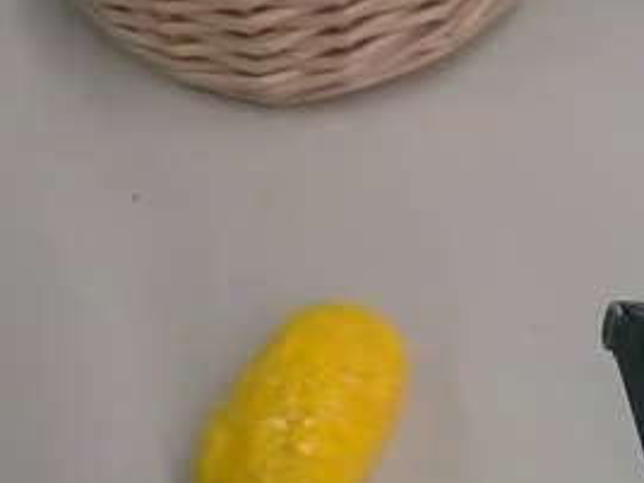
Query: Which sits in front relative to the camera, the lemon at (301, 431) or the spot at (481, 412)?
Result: The lemon at (301, 431).
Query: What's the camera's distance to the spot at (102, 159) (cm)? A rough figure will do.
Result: Approximately 35 centimetres.
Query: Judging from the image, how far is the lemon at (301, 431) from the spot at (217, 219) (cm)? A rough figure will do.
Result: Approximately 11 centimetres.
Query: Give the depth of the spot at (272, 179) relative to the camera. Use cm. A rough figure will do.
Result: Approximately 34 centimetres.
